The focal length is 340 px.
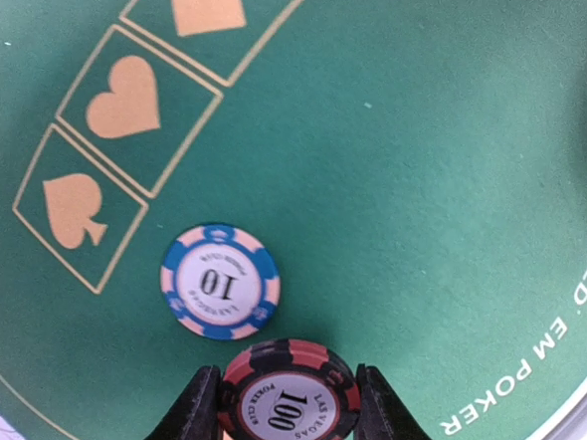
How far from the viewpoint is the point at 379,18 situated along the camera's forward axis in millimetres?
100

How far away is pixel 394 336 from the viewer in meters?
0.113

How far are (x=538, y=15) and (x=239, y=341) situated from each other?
177 millimetres

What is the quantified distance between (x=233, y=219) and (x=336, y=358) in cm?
5.4

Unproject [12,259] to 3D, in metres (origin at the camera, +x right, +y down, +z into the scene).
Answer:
(-0.123, 0.018, 0.113)

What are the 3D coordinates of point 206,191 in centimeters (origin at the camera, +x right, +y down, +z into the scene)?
(-2.8, -0.9, 10.8)

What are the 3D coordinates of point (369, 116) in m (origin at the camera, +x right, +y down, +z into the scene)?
(0.025, -0.033, 0.104)

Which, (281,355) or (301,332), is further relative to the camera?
(301,332)

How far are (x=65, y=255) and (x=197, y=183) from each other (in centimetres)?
6.4

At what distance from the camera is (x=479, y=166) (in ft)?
0.346

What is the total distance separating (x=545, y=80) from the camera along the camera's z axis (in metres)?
0.101

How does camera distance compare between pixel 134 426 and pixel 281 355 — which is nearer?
pixel 281 355

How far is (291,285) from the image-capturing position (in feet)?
0.365

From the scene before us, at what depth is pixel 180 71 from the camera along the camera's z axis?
0.103m

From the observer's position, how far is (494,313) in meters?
0.112

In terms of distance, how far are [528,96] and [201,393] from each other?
14.7 cm

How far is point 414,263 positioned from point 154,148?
0.096 metres

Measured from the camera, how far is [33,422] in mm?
125

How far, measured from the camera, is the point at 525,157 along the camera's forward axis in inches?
4.12

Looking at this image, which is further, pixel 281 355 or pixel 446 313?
pixel 446 313

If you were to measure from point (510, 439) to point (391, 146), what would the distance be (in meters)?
0.153
